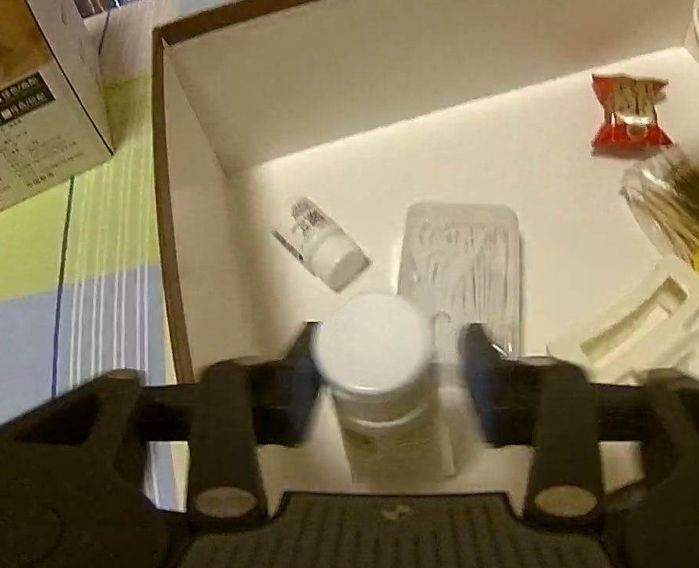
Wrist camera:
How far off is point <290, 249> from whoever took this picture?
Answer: 0.301 metres.
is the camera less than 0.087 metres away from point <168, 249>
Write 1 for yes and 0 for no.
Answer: 0
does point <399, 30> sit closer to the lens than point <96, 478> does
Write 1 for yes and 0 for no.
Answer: 0
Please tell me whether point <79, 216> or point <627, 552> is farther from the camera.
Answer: Point <79, 216>.
